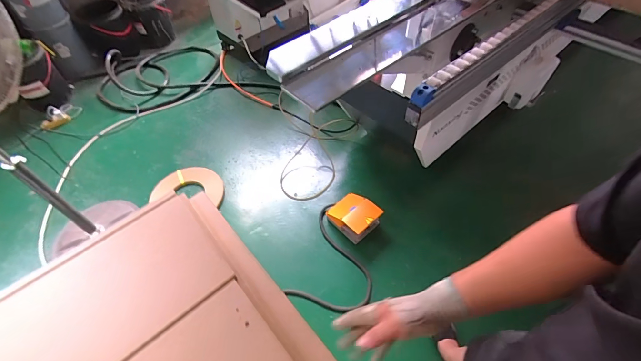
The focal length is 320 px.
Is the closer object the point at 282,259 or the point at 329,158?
the point at 282,259

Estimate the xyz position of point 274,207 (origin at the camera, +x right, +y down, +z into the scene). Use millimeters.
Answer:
(-243, 142, 1697)

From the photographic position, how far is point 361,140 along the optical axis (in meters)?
1.958

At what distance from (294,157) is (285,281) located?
75.4 cm

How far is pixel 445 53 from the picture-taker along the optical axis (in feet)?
3.650

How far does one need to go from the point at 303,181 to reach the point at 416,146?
26.98 inches

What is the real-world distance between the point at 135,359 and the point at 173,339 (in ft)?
0.197

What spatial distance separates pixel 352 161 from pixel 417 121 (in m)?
0.980

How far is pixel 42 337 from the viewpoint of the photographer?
0.615m

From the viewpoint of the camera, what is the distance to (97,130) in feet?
6.882

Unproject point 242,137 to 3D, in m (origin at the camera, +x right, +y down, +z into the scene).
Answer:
(-0.496, -0.273, 2.036)

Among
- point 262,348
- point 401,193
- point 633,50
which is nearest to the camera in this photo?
point 262,348

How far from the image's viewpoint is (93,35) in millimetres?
2270

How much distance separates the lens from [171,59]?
2.568m

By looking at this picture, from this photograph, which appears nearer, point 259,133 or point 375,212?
point 375,212

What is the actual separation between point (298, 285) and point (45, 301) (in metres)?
0.926

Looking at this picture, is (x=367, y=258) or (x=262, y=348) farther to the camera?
(x=367, y=258)

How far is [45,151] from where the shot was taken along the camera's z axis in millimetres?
1932

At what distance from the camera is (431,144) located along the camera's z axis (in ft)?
4.700

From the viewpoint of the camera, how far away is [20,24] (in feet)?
6.592

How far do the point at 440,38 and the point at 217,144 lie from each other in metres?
1.406

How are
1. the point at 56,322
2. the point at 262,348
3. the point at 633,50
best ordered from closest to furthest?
the point at 262,348, the point at 56,322, the point at 633,50

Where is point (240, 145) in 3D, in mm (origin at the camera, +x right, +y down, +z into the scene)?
(-495, -214, 1994)
